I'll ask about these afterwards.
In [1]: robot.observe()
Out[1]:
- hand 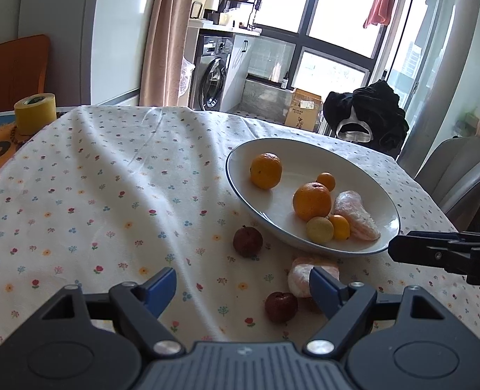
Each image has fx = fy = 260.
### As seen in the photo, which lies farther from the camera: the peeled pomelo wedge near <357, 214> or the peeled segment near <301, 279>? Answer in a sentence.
The peeled pomelo wedge sits farther back.

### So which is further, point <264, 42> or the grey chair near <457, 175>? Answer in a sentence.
It would be point <264, 42>.

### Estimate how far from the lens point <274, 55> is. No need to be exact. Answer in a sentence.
Its depth is about 254cm.

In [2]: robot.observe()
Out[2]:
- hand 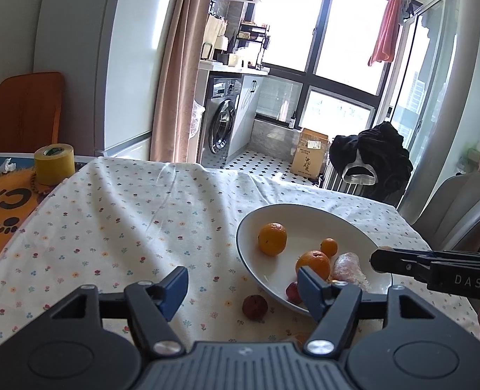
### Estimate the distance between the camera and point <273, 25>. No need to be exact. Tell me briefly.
243cm, roughly.

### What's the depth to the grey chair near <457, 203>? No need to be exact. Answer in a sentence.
Its depth is about 92cm.

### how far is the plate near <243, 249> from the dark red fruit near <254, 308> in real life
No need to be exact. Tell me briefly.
Estimated: 7cm.

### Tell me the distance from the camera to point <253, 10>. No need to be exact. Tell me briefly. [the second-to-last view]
Somewhere near 218cm.

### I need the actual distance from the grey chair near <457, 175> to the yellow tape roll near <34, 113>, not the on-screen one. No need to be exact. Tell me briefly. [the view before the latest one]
142cm

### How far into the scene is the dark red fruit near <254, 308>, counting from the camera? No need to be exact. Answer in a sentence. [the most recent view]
It's 24cm away.

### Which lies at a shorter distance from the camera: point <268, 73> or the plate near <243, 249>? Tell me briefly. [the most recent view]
Should be the plate near <243, 249>.

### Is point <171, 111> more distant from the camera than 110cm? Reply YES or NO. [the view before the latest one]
NO

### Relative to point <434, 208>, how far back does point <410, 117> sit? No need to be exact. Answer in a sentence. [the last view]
Point <410, 117> is 62cm farther back.

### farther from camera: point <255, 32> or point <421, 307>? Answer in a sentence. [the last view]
Point <255, 32>, it's more distant.

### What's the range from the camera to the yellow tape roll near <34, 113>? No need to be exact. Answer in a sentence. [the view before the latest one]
It's roughly 31cm from the lens.

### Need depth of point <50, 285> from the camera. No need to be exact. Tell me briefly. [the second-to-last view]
About 15cm from the camera.

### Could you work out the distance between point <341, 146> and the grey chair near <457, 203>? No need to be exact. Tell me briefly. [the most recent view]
About 67cm, straight-line.

